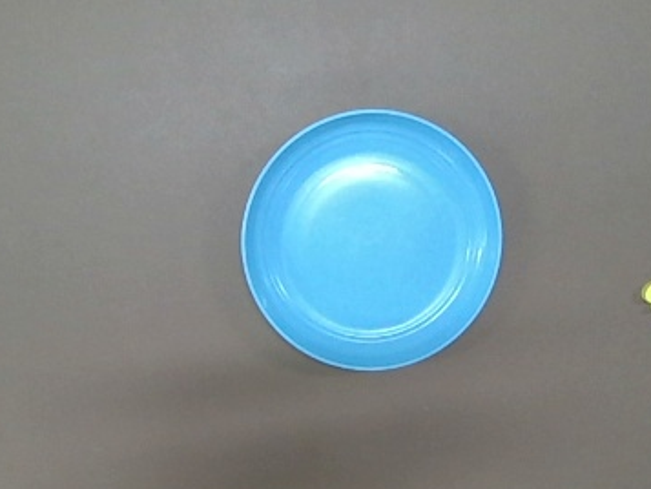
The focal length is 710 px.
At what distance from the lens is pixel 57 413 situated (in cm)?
56.6

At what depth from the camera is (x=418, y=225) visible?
1.833ft

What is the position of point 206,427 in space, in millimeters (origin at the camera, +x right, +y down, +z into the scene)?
(-98, 151, 570)

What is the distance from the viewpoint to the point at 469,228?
55.6cm

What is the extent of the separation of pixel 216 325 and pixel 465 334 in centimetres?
20.2

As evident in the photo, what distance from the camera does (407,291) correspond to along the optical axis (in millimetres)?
562

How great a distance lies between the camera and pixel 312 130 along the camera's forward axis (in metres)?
0.534

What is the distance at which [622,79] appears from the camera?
56.0 cm

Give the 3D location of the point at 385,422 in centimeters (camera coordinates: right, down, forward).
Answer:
(4.9, 14.7, 57.3)

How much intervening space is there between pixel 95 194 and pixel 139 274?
7.1 cm

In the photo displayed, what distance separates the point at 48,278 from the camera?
55.9 centimetres

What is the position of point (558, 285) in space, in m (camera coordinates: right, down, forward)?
(0.186, 0.033, 0.570)

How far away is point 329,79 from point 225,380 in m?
0.251

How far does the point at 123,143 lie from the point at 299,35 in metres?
0.159

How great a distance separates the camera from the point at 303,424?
57.2cm

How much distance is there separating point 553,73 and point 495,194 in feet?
0.350

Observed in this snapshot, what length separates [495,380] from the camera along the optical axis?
574mm

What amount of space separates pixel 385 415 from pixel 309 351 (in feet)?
0.291
